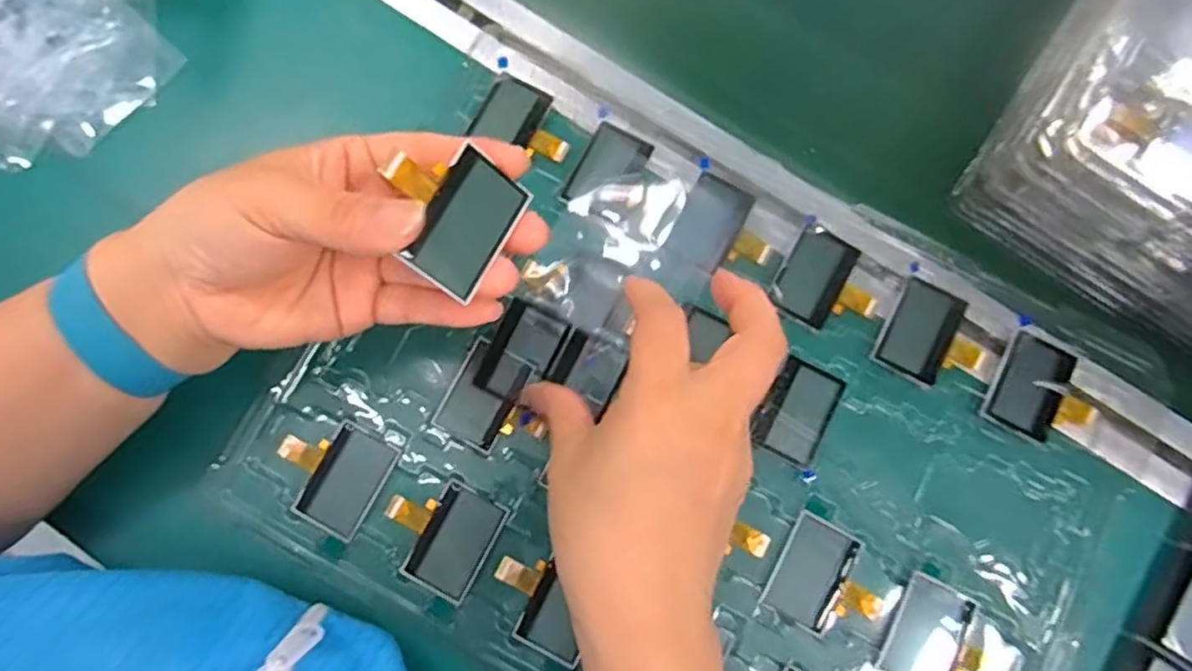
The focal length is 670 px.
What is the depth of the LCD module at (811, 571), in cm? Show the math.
Endpoints: (832, 525), (787, 622)
Real size ≈ 4.7 cm
Size in pixels = √((832 - 787)² + (622 - 525)²) = 107 px
Depth = focal length · real size / size in pixels = 670 · 4.7 / 107 = 29.4 cm
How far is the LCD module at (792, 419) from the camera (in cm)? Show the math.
Endpoints: (818, 368), (774, 456)
Real size ≈ 4.5 cm
Size in pixels = √((818 - 774)² + (456 - 368)²) = 98 px
Depth = focal length · real size / size in pixels = 670 · 4.5 / 98 = 30.8 cm
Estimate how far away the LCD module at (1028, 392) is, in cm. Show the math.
Endpoints: (1050, 339), (1009, 430)
Real size ≈ 4.6 cm
Size in pixels = √((1050 - 1009)² + (430 - 339)²) = 100 px
Depth = focal length · real size / size in pixels = 670 · 4.6 / 100 = 30.8 cm
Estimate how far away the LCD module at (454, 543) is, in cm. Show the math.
Endpoints: (482, 495), (427, 589)
Real size ≈ 4.9 cm
Size in pixels = √((482 - 427)² + (589 - 495)²) = 109 px
Depth = focal length · real size / size in pixels = 670 · 4.9 / 109 = 30.1 cm
